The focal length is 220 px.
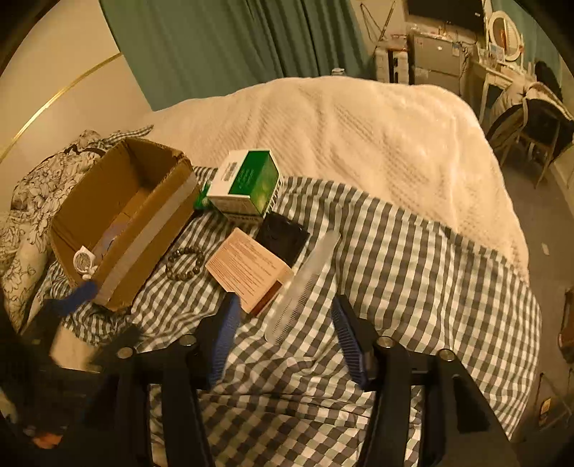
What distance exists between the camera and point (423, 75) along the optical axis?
3.591 ft

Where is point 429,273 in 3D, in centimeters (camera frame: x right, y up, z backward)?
(15.0, -3.4, -19.7)

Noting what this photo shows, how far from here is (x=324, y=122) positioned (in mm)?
395

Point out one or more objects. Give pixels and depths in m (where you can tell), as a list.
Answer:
- clear plastic comb [305, 283]
- dark bead bracelet [184, 262]
- tan printed box [248, 269]: 0.264 m
- cream quilt [377, 143]: 0.347 m
- open cardboard box [143, 223]: 0.274 m
- grey-and-white checked cloth [412, 287]: 0.194 m

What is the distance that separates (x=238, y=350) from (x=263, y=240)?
0.140 metres

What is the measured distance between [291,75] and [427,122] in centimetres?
225.1

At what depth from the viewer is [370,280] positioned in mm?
220

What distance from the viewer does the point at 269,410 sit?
15.6 cm

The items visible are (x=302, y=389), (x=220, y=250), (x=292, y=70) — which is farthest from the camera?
(x=292, y=70)

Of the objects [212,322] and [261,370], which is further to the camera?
[261,370]

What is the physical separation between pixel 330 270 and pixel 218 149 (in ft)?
1.343

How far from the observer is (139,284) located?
0.304 metres

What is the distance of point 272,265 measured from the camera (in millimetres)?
254

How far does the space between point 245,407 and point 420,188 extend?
35.4 cm

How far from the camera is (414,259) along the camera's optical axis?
0.690ft

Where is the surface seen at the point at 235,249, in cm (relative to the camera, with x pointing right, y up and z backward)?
(-6.8, -1.0, -28.9)

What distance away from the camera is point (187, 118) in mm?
625

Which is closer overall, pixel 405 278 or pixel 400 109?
pixel 405 278
